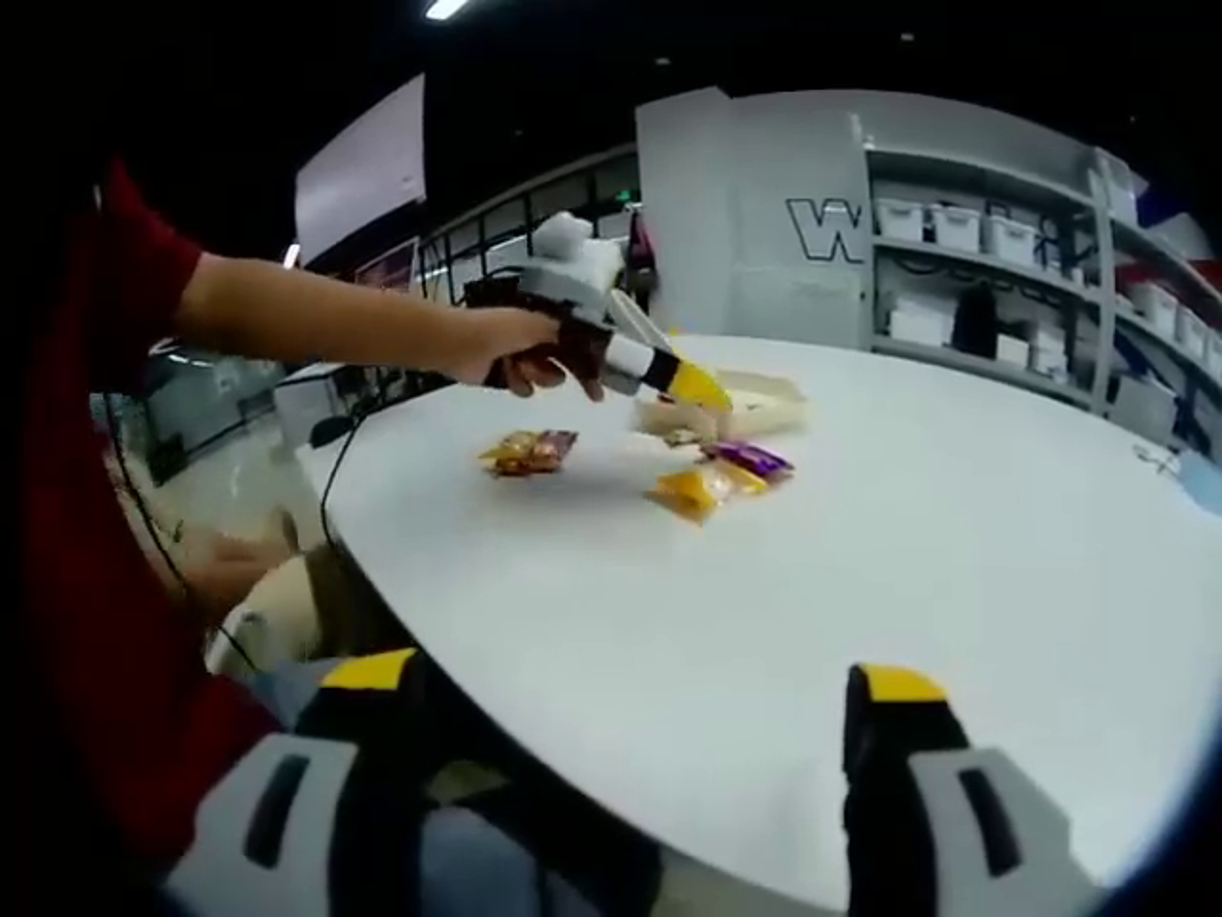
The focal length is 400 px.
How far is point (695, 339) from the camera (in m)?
1.165
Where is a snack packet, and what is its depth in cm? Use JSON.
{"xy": [694, 491], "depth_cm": 28.3}
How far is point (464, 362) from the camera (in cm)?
27.9
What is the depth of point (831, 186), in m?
1.790
